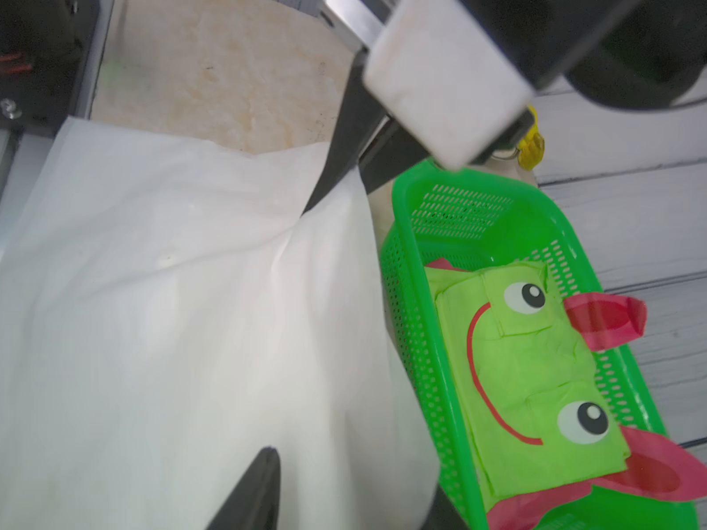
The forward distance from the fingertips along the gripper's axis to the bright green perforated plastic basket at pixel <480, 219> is 315 millimetres.
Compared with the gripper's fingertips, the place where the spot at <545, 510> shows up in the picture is lower.
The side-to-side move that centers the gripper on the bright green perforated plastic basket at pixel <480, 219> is 181 millimetres to the right.
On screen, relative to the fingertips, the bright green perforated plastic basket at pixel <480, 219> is higher.
